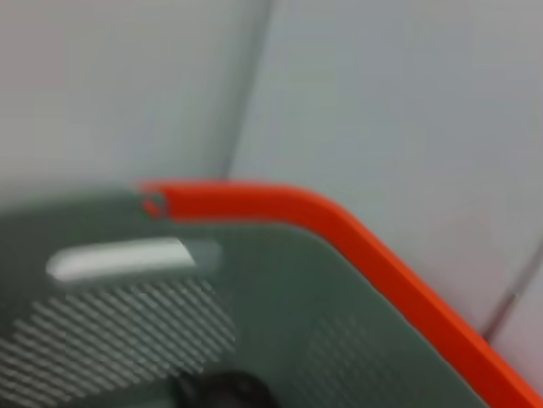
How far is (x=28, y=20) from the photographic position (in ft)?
1.849

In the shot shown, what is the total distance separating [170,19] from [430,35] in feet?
0.880

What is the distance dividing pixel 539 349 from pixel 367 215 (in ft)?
0.593

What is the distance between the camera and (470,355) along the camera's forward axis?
0.361m

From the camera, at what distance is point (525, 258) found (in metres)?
0.416

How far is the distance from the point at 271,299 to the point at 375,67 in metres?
0.208

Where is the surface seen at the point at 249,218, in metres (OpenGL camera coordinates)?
(-0.015, -0.010, -0.426)

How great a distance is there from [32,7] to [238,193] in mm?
284

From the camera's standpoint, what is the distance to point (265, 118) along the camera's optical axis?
26.99 inches

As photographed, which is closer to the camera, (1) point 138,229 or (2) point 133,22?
(1) point 138,229

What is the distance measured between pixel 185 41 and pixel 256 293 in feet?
0.989

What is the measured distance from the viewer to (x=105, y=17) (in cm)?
59.3

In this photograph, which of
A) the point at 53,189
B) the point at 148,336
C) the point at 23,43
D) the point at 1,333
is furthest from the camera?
the point at 53,189

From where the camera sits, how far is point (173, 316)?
44.1 centimetres

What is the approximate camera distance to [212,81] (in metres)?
0.689

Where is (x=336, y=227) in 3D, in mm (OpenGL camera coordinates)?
(43, -16, -425)

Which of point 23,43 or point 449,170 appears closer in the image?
point 449,170

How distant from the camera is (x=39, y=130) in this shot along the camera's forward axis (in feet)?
2.065

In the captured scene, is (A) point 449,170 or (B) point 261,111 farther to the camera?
(B) point 261,111

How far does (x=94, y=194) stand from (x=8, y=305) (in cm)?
7.9

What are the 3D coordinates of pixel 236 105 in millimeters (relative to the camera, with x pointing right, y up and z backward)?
(-39, 111, -724)

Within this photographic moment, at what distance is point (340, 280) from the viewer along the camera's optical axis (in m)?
0.431

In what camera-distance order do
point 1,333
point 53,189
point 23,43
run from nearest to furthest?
point 1,333 < point 23,43 < point 53,189
